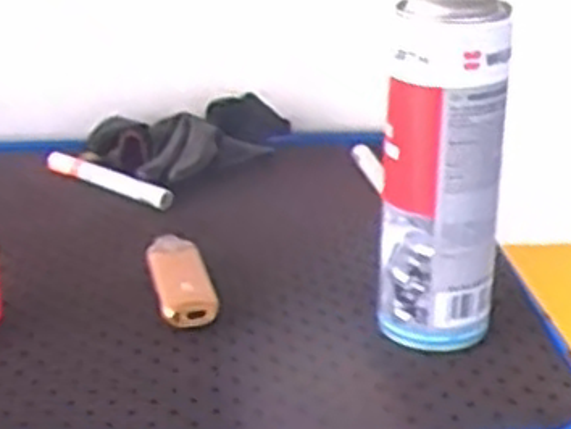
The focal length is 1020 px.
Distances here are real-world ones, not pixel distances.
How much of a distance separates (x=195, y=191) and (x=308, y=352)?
0.871 feet

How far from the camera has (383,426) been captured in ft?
1.783

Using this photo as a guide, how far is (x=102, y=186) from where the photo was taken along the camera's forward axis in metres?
0.839

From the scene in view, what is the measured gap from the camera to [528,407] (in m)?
0.554

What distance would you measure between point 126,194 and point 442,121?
0.336 meters

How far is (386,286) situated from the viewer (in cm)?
60.9

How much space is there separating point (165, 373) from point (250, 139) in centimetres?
36.6

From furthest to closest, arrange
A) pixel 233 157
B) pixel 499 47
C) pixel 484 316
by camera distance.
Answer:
1. pixel 233 157
2. pixel 484 316
3. pixel 499 47

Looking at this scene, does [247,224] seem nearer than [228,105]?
Yes

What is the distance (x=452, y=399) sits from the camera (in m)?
0.560

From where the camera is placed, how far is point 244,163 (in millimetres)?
865

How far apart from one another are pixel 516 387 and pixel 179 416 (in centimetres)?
18.6

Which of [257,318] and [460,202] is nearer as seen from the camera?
[460,202]

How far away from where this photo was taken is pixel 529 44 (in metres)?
1.047

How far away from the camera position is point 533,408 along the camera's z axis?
552mm

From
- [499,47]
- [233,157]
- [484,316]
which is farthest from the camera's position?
[233,157]

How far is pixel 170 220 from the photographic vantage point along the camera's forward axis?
79.6 centimetres

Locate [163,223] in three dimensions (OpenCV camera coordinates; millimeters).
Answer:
(-94, 7, 788)

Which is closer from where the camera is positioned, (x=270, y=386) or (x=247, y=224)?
(x=270, y=386)

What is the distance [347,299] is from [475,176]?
0.480ft

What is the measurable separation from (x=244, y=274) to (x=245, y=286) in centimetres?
2.1

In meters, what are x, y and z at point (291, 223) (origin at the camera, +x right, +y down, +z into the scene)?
(0.004, 0.007, 0.775)

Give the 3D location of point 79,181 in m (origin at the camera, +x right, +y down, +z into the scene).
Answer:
(-0.172, -0.028, 0.849)
